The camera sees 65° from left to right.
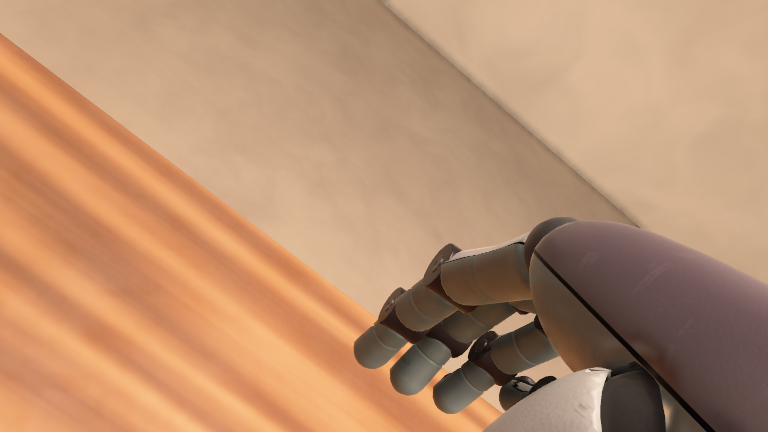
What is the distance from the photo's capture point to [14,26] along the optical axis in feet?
4.722

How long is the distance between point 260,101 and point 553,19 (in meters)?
1.431

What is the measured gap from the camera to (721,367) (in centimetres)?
7.0

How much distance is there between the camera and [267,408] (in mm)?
373

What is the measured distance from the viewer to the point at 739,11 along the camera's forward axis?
94.14 inches

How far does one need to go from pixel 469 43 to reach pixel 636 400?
2822 millimetres

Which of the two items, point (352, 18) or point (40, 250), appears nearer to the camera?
point (40, 250)

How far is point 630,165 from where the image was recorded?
2.873 meters

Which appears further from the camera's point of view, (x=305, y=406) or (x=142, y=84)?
(x=142, y=84)

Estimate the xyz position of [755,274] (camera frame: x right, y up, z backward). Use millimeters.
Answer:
(1844, -290, -3013)

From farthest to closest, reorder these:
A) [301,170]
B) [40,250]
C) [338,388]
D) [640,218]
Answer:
[640,218] > [301,170] > [338,388] > [40,250]

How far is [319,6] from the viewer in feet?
7.852

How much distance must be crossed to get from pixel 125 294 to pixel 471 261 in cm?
27.1

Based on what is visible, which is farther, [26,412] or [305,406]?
[305,406]

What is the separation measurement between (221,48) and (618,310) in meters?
1.927

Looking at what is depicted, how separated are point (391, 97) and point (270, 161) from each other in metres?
0.767

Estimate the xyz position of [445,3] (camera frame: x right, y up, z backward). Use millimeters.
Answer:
(272, 941, -2687)

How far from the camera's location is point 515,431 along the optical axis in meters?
0.083

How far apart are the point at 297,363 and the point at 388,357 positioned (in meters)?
0.207

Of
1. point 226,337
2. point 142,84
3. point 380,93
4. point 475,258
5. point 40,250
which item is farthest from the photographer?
point 380,93

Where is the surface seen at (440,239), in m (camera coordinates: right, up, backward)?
(0.183, -0.076, -1.967)

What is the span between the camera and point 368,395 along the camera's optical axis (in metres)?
0.425

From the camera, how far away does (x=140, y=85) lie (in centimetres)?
157.2
